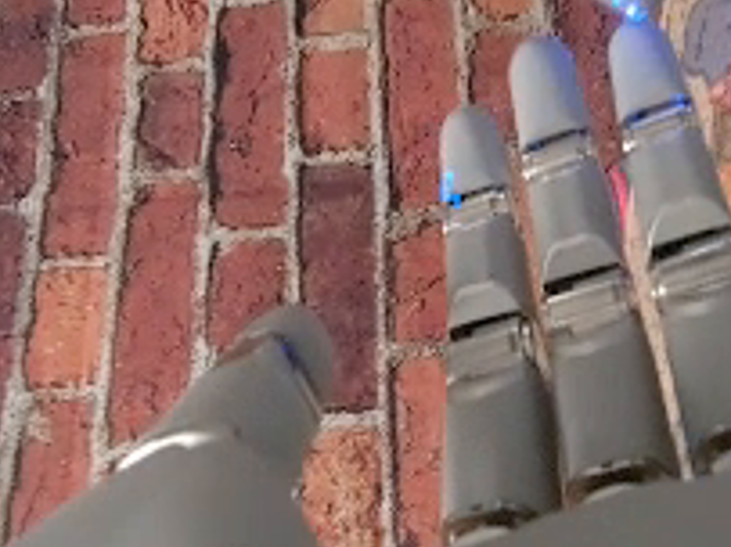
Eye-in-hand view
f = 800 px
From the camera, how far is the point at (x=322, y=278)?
It's about 0.590 metres away.
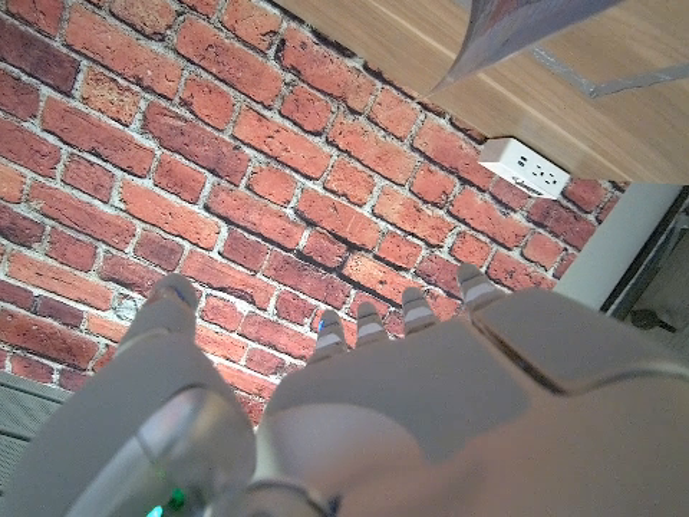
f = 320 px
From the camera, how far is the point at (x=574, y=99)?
It's about 0.402 metres away.
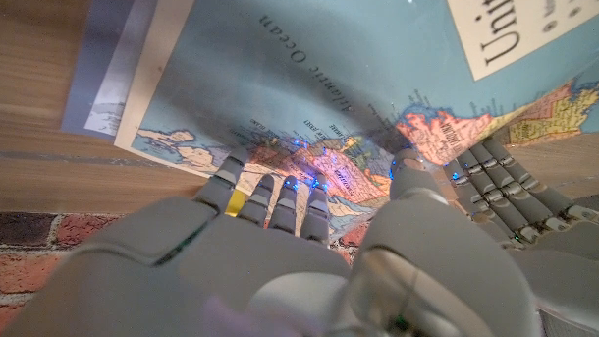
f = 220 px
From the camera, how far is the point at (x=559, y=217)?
It's about 0.179 metres away.
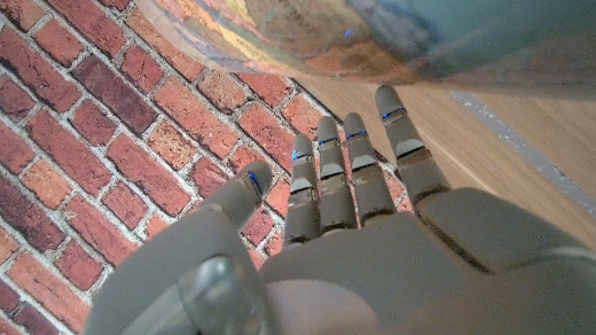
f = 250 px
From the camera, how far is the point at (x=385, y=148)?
It's about 0.470 metres away.
